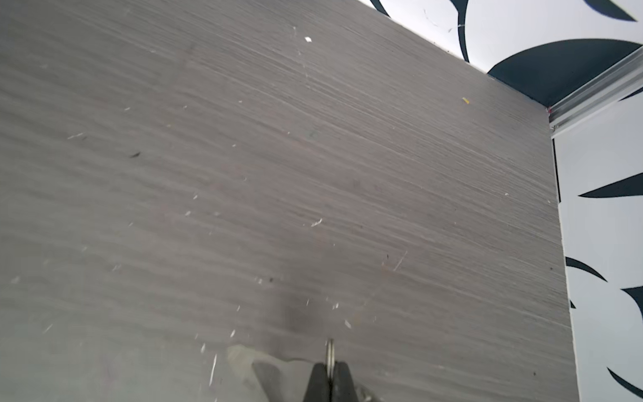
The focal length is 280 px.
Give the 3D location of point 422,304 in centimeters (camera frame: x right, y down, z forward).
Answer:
(10.0, 9.7, 26.9)

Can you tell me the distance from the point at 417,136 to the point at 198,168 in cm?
25.0

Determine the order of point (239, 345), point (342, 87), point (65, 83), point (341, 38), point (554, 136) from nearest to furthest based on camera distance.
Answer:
point (239, 345) < point (65, 83) < point (342, 87) < point (341, 38) < point (554, 136)

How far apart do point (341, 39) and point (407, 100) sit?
109 millimetres

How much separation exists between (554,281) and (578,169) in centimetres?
21.8

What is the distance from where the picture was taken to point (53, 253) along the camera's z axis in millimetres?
199

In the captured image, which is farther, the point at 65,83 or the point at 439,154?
the point at 439,154

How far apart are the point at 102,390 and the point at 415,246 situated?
10.81 inches

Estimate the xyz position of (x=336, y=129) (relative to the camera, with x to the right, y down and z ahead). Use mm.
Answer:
(16, -72, 311)

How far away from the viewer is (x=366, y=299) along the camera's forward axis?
0.833ft

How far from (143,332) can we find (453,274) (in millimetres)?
284

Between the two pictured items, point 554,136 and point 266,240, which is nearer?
point 266,240

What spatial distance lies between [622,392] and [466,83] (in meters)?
0.410

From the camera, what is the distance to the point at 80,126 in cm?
23.3

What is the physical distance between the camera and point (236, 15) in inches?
12.73

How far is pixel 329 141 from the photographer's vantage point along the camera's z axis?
0.303 m

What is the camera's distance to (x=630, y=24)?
377 mm

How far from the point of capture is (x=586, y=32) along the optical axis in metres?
0.396

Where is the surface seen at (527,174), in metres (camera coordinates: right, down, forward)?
(0.292, -0.034, 0.389)

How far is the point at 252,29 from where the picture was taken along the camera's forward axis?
323 mm

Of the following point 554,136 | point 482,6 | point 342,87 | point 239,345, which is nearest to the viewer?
point 239,345

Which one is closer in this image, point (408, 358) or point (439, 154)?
point (408, 358)

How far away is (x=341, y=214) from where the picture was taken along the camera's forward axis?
27.7 centimetres
